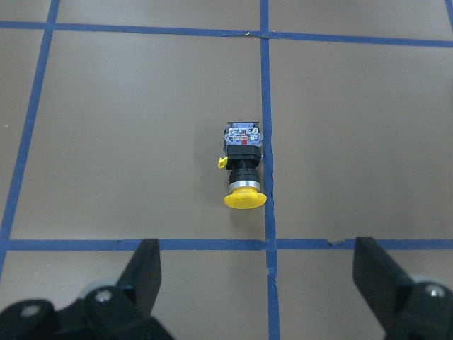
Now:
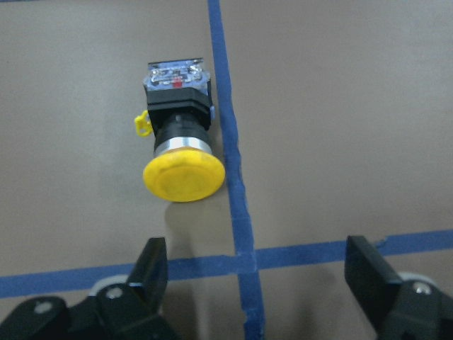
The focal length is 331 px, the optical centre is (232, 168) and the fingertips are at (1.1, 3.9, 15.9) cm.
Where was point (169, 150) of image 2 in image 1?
[239, 187]
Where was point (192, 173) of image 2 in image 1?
[251, 201]
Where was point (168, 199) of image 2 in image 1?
[233, 207]
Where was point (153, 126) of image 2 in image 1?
[229, 165]
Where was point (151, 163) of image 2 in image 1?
[230, 195]
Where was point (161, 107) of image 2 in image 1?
[234, 157]
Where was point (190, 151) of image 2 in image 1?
[250, 190]
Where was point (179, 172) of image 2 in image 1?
[244, 200]
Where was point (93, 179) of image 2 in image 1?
[189, 187]
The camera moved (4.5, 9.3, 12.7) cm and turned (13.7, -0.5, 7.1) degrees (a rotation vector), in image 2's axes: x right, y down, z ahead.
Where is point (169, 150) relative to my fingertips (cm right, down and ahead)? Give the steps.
Same point in image 1: (239, 187)
Lens distortion: small
Corrected for the turn = (239, 187) rotated by (-13.7, 0.5, -7.1) degrees = (250, 268)
Shift in y = 268 - 150 = 118 px
Pixels from centre = 268 - 168 = 100 px
Depth = (focal length * move down - pixels from centre * move ahead) / shift = (331 * 9.3 - 100 * 12.7) / 118 = (3078.3 - 1270) / 118 = 1808.3 / 118 = 15.3 cm
Right of the camera = (x - centre x) * depth / focal length = (169 - 232) * 15.3 / 331 = -2.9 cm
Down from the camera = (y - centre y) * depth / focal length = (150 - 168) * 15.3 / 331 = -0.8 cm
From the fingertips = (right, down, depth) - fingertips = (-2.9, -0.8, 15.3) - (1.1, 3.9, 15.9) = (-4.0, -4.7, -0.6) cm
Between the fingers? no
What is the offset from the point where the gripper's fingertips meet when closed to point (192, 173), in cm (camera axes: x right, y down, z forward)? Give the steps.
Same point in image 1: (251, 201)
Lens distortion: small
Corrected for the turn = (251, 201) rotated by (-13.7, 0.5, -7.1) degrees = (264, 281)
Shift in y = 281 - 173 = 108 px
Pixels from centre = 281 - 168 = 113 px
Depth = (focal length * move down - pixels from centre * move ahead) / shift = (331 * 9.3 - 113 * 12.7) / 108 = (3078.3 - 1435.1) / 108 = 1643.2 / 108 = 15.2 cm
Right of the camera = (x - centre x) * depth / focal length = (192 - 232) * 15.2 / 331 = -1.8 cm
Down from the camera = (y - centre y) * depth / focal length = (173 - 168) * 15.2 / 331 = 0.2 cm
From the fingertips = (right, down, depth) - fingertips = (-1.8, 0.2, 15.2) - (1.1, 3.9, 15.9) = (-2.9, -3.7, -0.7) cm
Between the fingers? no
